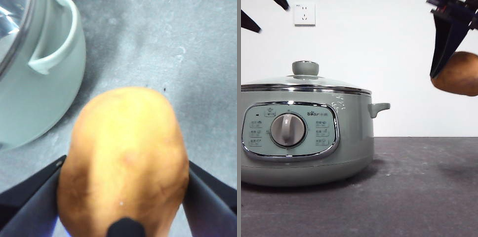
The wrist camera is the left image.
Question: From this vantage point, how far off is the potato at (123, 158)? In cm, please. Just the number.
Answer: 8.3

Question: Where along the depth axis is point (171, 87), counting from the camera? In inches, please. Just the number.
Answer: 11.3

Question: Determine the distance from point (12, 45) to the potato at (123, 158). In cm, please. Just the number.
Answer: 15.6

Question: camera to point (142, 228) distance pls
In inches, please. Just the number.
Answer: 2.9

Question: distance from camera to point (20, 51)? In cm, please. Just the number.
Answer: 18.9

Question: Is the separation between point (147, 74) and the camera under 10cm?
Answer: no

